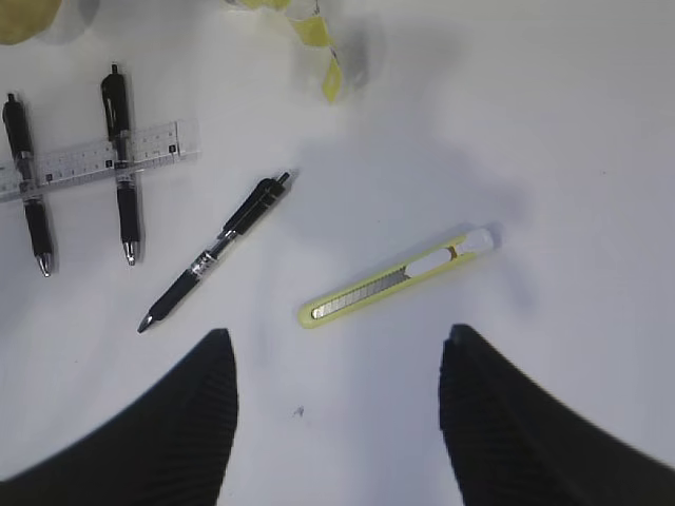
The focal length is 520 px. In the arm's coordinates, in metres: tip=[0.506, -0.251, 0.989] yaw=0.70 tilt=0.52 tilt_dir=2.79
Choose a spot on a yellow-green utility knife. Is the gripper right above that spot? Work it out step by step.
Yellow-green utility knife: at (462, 248)
Where the gripper would land: (416, 281)
Error right in the picture ≈ 0.027 m
Error up in the picture ≈ 0.019 m
Picture right, in the arm's axes = (cos(yaw), sin(yaw)) = (cos(0.70), sin(0.70)) = (0.765, 0.644)
Picture up, in the arm's axes = (-sin(yaw), cos(yaw)) = (-0.644, 0.765)
Move = error right * picture right + error up * picture up = 0.027 * (0.765, 0.644) + 0.019 * (-0.644, 0.765) = (0.008, 0.032) m
Target = tip + move = (0.506, -0.251) + (0.008, 0.032) = (0.514, -0.219) m
Length of the move = sqrt(0.008^2 + 0.032^2) = 0.033 m
Lined up (within 0.02 m)? 0.033 >= 0.02, so no
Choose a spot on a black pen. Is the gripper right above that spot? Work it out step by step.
Black pen: at (113, 89)
Where the gripper would land: (416, 281)
Error right in the picture ≈ -0.217 m
Error up in the picture ≈ 0.135 m
Picture right, in the arm's axes = (cos(yaw), sin(yaw)) = (cos(0.70), sin(0.70)) = (0.765, 0.644)
Picture up, in the arm's axes = (-sin(yaw), cos(yaw)) = (-0.644, 0.765)
Move = error right * picture right + error up * picture up = -0.217 * (0.765, 0.644) + 0.135 * (-0.644, 0.765) = (-0.253, -0.036) m
Target = tip + move = (0.506, -0.251) + (-0.253, -0.036) = (0.253, -0.287) m
Length of the move = sqrt((-0.253)^2 + (-0.036)^2) = 0.256 m
Lined up (within 0.02 m)? 0.256 >= 0.02, so no
